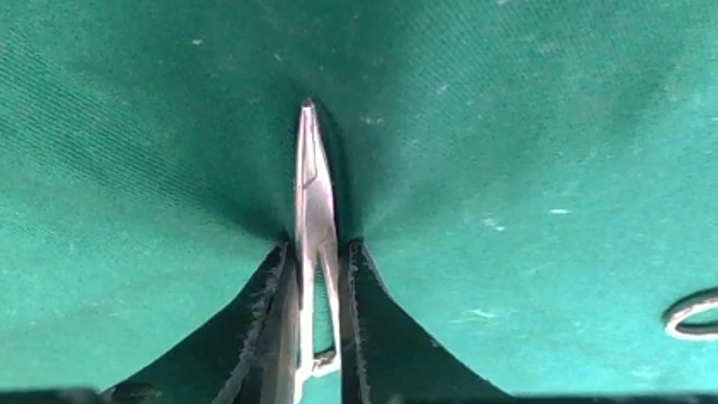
Check whether the steel scissors at pixel (316, 215) sits less than 10 millimetres away from the jaw tips. Reply YES or NO. NO
